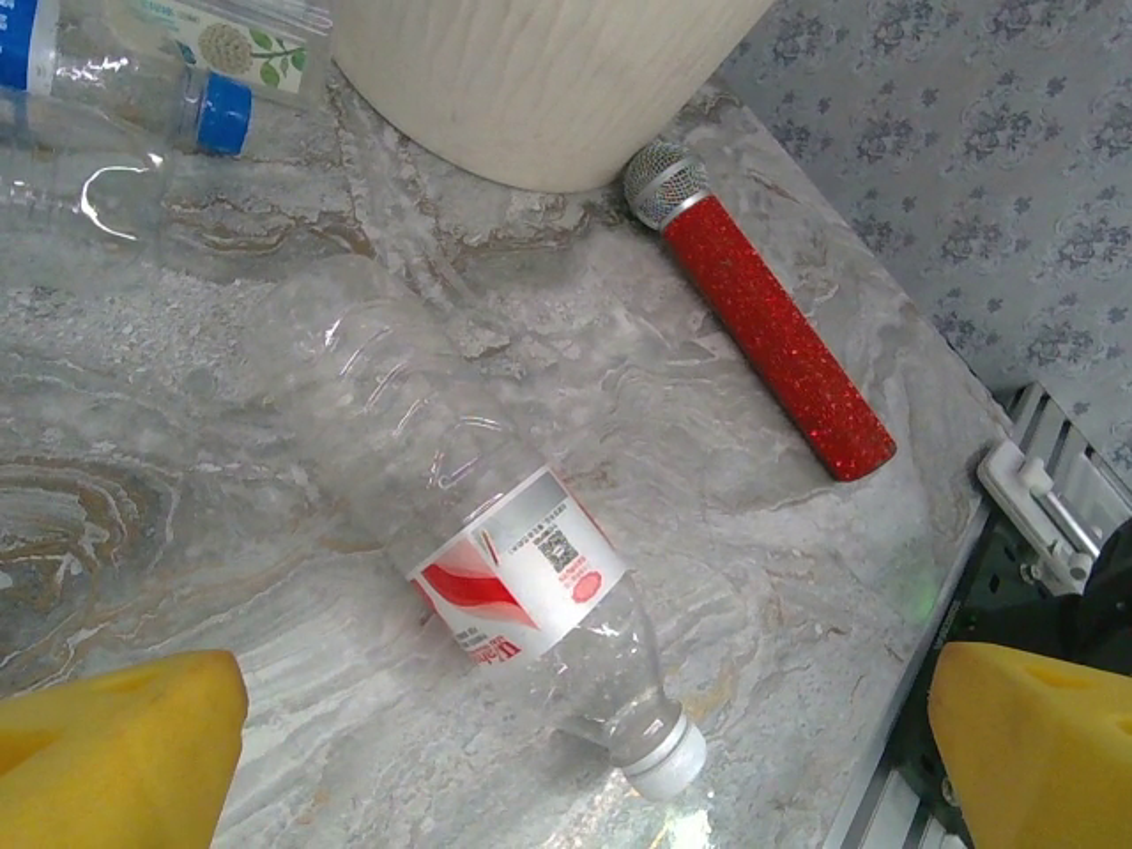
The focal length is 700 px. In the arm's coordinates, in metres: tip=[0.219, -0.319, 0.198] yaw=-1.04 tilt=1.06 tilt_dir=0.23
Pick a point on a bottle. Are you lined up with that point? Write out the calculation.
Bottle: pixel (402, 432)
Spot straight below the gripper: (328, 775)
Gap right in the image ≈ -0.004 m
Gap up in the image ≈ 0.100 m
Image right, in the arm's axes = (cos(yaw), sin(yaw)) = (cos(-1.04), sin(-1.04)) = (0.506, -0.862)
Image up, in the arm's axes = (-sin(yaw), cos(yaw)) = (0.862, 0.506)
Move = gap right × image right + gap up × image up = -0.004 × (0.506, -0.862) + 0.100 × (0.862, 0.506) = (0.084, 0.054) m
Goal = tip + move = (0.219, -0.319) + (0.084, 0.054) = (0.303, -0.265) m
Distance to move = √(0.084² + 0.054²) = 0.100 m
Lined up (within 0.02 m)? 0.100 ≥ 0.02, so no
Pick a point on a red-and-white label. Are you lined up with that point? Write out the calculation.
Red-and-white label: pixel (520, 575)
Spot straight below the gripper: (328, 775)
Gap right in the image ≈ 0.040 m
Gap up in the image ≈ 0.056 m
Image right, in the arm's axes = (cos(yaw), sin(yaw)) = (cos(-1.04), sin(-1.04)) = (0.506, -0.862)
Image up, in the arm's axes = (-sin(yaw), cos(yaw)) = (0.862, 0.506)
Move = gap right × image right + gap up × image up = 0.040 × (0.506, -0.862) + 0.056 × (0.862, 0.506) = (0.069, -0.006) m
Goal = tip + move = (0.219, -0.319) + (0.069, -0.006) = (0.288, -0.325) m
Distance to move = √(0.069² + (-0.006)²) = 0.069 m
Lined up (within 0.02 m)? 0.069 ≥ 0.02, so no
